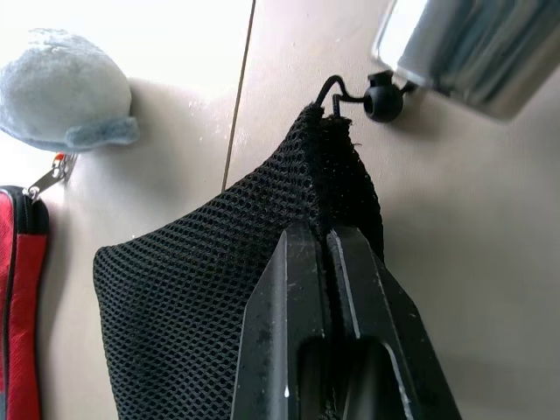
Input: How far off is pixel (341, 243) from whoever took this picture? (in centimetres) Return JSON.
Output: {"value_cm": 7.8}
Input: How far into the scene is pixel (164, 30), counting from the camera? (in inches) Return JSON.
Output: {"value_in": 8.3}
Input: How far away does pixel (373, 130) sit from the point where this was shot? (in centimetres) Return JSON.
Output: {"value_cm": 13.7}
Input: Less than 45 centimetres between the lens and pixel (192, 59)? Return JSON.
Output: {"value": true}
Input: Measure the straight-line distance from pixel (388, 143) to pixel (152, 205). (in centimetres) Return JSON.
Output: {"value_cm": 12.4}
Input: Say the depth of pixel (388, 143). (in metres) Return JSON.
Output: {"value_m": 0.134}
